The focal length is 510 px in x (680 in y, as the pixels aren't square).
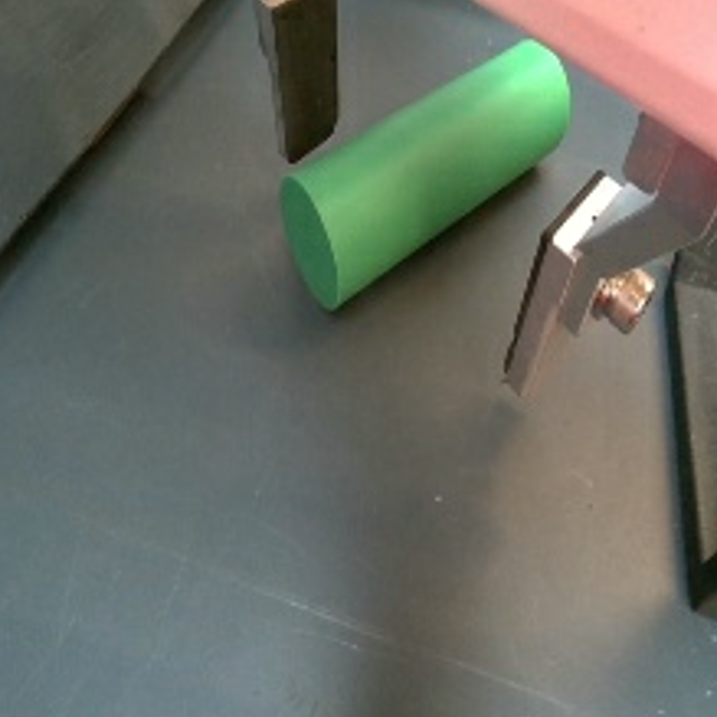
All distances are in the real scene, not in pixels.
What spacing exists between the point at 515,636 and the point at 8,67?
202 millimetres

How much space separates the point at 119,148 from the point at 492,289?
0.146 meters

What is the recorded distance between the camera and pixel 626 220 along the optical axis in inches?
3.40

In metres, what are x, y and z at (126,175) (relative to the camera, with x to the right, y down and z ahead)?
(-0.086, -0.051, 0.190)

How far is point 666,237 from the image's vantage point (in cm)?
8.3

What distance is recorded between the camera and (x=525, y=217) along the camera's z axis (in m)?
0.181

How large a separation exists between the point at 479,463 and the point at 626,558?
3.9cm

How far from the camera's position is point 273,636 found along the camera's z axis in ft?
0.384

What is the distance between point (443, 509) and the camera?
13.1 cm

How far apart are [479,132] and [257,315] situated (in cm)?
8.1

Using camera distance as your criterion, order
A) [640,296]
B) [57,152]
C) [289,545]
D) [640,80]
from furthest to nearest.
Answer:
1. [57,152]
2. [289,545]
3. [640,296]
4. [640,80]

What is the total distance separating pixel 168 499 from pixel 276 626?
0.038 m

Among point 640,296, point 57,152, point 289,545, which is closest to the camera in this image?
point 640,296

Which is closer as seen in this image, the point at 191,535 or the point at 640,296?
the point at 640,296

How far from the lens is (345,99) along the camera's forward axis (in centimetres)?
21.3

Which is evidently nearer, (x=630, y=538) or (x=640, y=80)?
(x=640, y=80)

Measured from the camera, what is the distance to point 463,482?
0.134 metres

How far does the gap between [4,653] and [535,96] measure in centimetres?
18.5

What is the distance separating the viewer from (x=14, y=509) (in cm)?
13.1

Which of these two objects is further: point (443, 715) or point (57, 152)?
point (57, 152)

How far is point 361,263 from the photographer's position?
14.4cm

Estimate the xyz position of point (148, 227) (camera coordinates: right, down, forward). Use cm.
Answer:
(-7.2, -3.4, 17.8)

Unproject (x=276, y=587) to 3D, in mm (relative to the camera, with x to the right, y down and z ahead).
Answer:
(-19, 40, 122)
